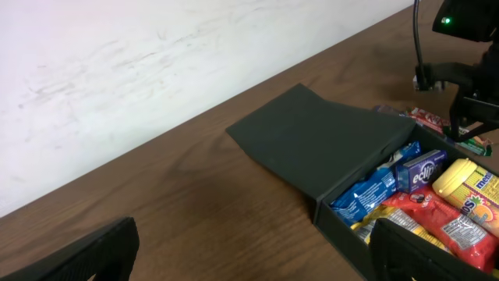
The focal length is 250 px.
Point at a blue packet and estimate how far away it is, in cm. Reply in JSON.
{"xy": [371, 190], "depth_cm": 34.6}
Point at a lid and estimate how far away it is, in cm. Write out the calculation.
Location: (461, 168)
Opposite edges: (437, 193), (469, 161)
Apparent span = sqrt((469 - 437)**2 + (193 - 161)**2) = 45 px
Real span ~ 5.7 cm
Depth = focal length * real span / apparent span = 250 * 5.7 / 45 = 31.7 cm
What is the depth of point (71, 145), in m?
0.451
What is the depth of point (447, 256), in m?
0.065
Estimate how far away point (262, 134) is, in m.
0.485
